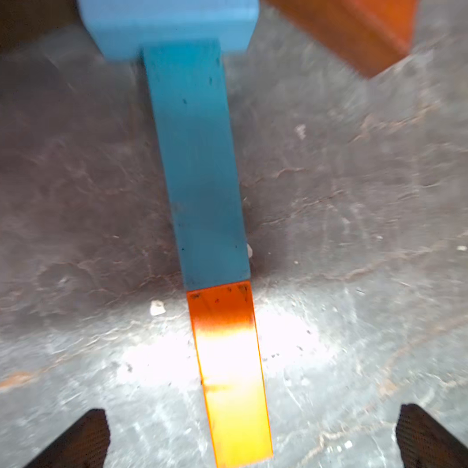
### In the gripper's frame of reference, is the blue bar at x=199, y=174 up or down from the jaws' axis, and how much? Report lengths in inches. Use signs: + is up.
2.4

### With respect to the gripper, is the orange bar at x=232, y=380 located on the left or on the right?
left

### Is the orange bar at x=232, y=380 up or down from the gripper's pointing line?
down

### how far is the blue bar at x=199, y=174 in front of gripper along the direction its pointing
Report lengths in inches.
2.4

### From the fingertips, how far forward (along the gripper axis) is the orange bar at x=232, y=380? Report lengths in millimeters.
39

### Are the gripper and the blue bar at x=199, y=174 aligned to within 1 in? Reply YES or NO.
NO

